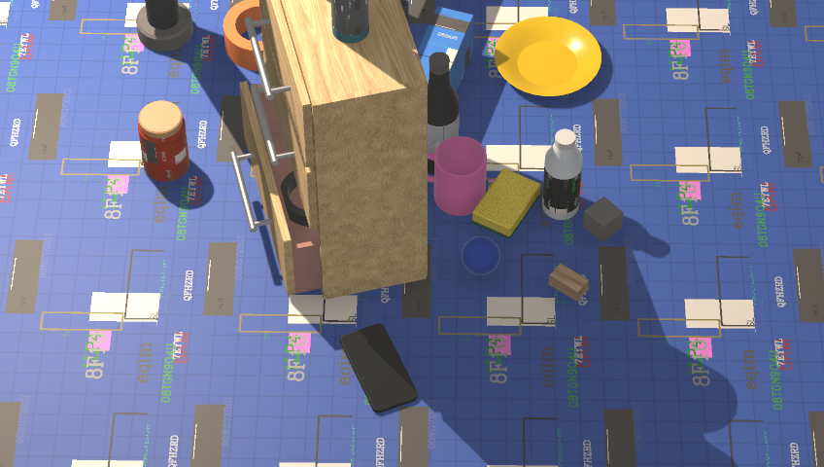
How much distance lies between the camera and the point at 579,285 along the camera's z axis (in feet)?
11.623

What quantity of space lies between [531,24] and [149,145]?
0.662m

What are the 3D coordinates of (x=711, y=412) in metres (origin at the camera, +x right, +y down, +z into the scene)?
(0.425, 0.253, 3.438)

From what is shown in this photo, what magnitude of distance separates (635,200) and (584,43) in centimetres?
31.5

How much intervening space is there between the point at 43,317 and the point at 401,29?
704mm

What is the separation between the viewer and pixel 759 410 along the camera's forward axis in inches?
135.42

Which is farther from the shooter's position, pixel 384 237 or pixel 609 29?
pixel 609 29

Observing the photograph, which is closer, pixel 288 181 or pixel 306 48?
pixel 306 48

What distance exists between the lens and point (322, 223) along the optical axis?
341.8 cm

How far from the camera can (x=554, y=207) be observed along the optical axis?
11.912 ft

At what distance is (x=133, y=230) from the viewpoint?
364.2cm

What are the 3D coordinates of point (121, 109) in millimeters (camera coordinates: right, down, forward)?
(-454, -194, 3788)

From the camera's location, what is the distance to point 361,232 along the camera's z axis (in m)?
3.457

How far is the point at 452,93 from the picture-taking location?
3.589 metres

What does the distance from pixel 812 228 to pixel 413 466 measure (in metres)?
0.732

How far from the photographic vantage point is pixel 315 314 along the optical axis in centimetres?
354.5
